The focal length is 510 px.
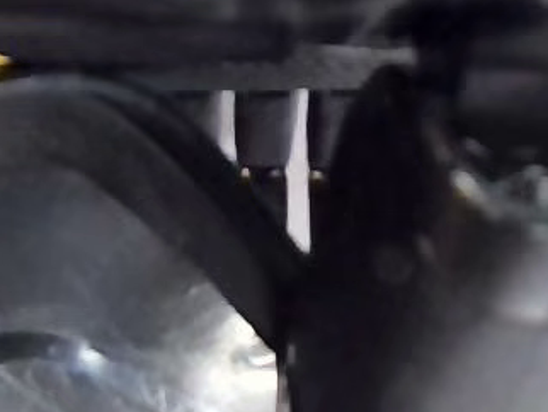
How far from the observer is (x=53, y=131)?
78 mm

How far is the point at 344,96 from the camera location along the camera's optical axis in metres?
0.108

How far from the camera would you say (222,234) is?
0.082 meters

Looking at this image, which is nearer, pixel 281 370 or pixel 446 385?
pixel 446 385

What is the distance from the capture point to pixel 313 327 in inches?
2.70

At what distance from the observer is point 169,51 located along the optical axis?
0.061m

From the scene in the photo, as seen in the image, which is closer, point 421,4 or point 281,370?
point 421,4

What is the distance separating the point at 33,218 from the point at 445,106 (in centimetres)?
6.7

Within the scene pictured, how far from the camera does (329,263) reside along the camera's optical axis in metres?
0.066

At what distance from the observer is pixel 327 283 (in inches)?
2.60

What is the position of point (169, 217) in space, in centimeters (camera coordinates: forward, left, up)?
(8.1, 1.7, -0.2)

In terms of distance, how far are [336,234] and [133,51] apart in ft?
0.111

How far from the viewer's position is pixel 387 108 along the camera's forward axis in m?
0.059

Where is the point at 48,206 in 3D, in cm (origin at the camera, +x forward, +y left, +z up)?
(8.4, 3.9, 0.0)

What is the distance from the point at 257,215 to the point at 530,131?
0.138ft

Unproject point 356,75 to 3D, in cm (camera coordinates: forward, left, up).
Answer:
(8.3, -1.3, 2.1)

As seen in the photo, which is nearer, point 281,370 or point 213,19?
point 213,19

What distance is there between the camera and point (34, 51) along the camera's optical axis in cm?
6.1

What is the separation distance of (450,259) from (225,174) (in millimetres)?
42
